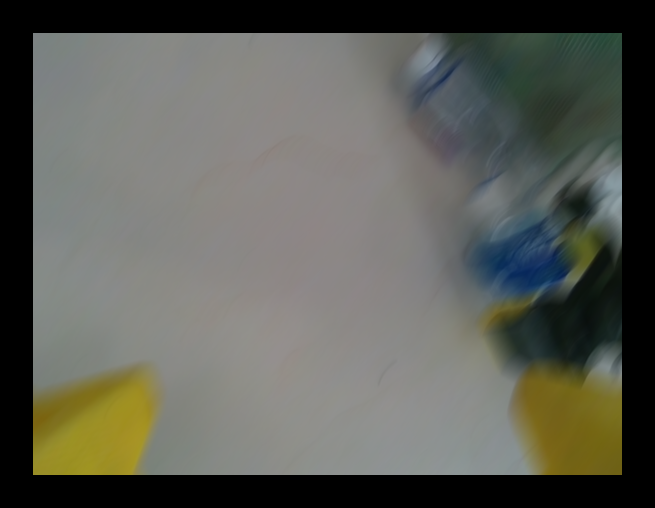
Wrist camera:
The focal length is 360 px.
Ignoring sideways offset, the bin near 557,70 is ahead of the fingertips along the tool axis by 257 millimetres.
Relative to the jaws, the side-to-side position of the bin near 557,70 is 182 millimetres to the right.
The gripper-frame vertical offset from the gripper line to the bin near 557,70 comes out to 80 millimetres up.
